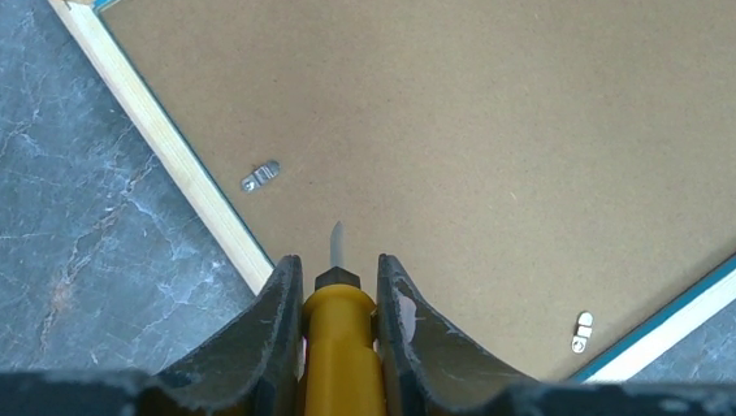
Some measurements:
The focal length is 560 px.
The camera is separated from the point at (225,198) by 289 mm.
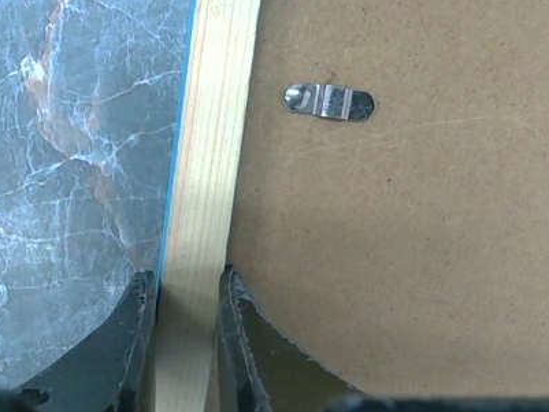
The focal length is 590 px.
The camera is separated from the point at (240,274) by 153 mm.
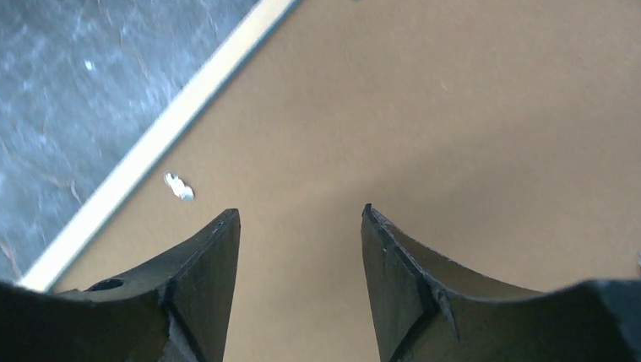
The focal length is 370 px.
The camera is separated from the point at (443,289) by 69 mm.
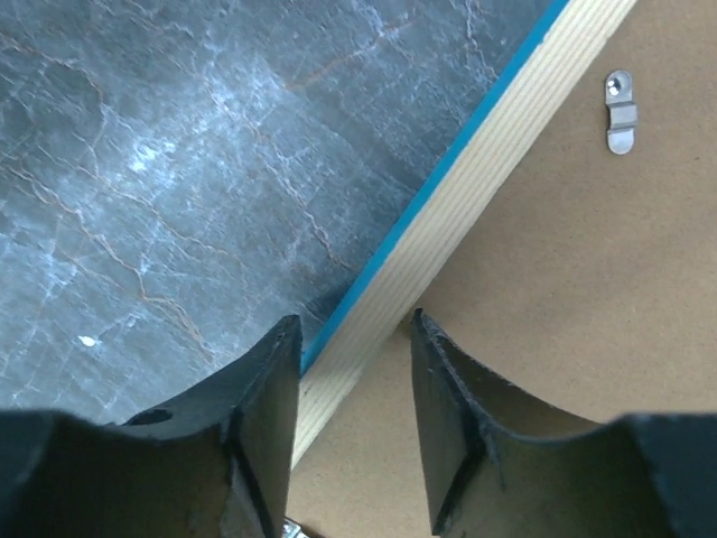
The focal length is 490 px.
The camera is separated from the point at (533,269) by 151 mm.
